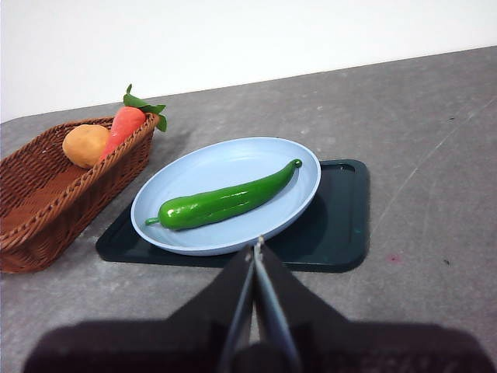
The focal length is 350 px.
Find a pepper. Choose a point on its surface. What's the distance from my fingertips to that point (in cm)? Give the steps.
Where the fingertips would meet: at (254, 252), depth ≈ 13.4 cm
Pepper: at (225, 202), depth ≈ 33.8 cm
Forward = object depth − fingertip depth = 33.8 − 13.4 = 20.4 cm
Right of the fingertips ≈ -2.8 cm
Down from the fingertips ≈ -0.9 cm
Total distance = √(forward² + right² + down²) = √(20.4² + (-2.8)² + (-0.9)²) = 20.6 cm
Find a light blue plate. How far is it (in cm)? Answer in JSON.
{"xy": [233, 164], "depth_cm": 43.6}
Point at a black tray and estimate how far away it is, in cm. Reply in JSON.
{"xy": [341, 225], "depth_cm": 31.5}
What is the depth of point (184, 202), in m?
0.34
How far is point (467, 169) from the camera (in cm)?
34.8
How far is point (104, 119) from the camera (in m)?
0.53
